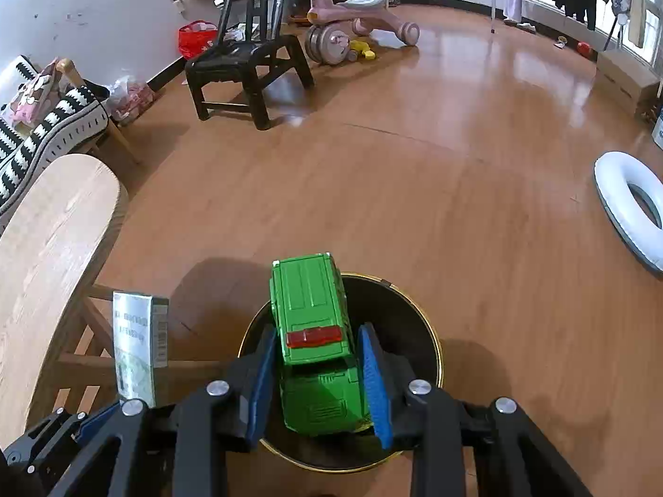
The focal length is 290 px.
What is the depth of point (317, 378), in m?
0.11
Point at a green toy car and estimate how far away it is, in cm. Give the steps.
Pixel: (313, 332)
Edge pixels: (282, 351), (352, 340)
Span in the image = √((352 − 282)² + (351 − 340)²) = 71 px
True span ≈ 2.7 cm
Distance from the camera = focal length × true span ÷ span in the image = 290 × 2.7 ÷ 71 = 11.0 cm
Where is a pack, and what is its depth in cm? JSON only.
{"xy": [139, 346], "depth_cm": 13.3}
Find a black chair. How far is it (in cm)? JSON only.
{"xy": [247, 63], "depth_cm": 77.1}
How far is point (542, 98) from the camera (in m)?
0.87
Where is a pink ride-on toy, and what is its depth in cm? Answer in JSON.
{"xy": [355, 16], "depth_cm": 100.2}
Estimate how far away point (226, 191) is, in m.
0.84
